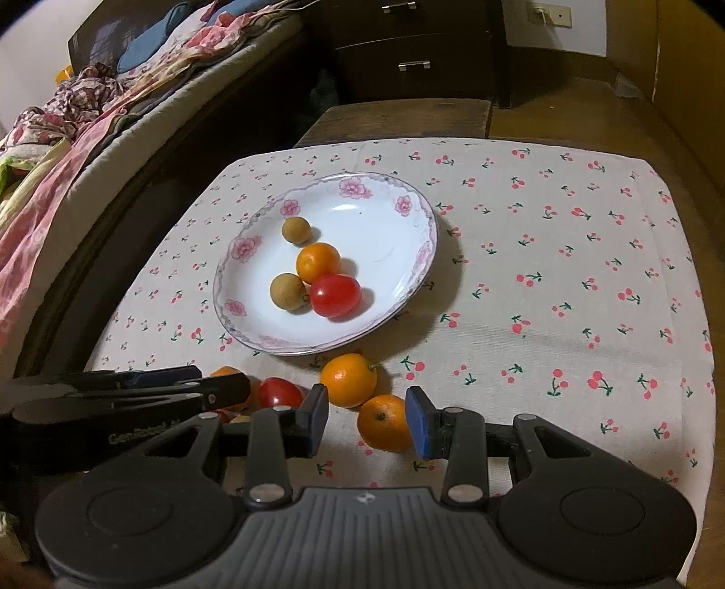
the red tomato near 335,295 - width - 3.5 centimetres
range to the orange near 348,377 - 19.5 centimetres
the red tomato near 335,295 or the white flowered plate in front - the red tomato
